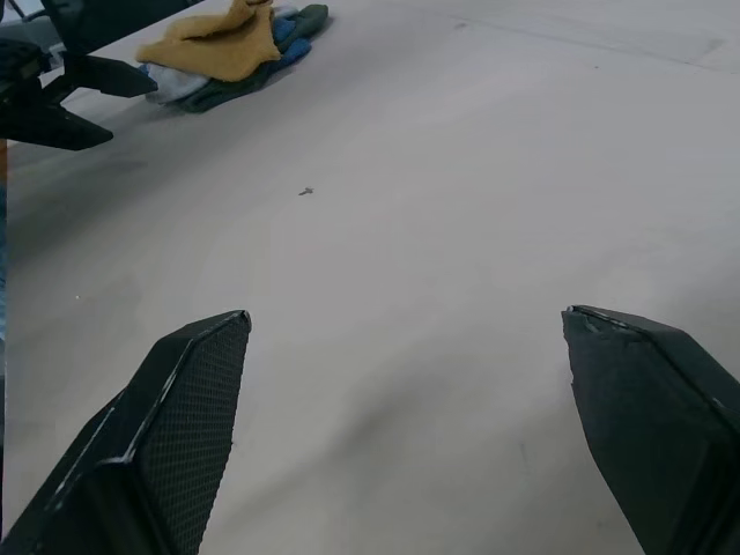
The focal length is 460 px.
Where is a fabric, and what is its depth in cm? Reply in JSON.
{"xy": [176, 83], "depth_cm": 38.2}
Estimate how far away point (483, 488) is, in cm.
12.3
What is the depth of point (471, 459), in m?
0.131
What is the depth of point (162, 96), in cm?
38.7
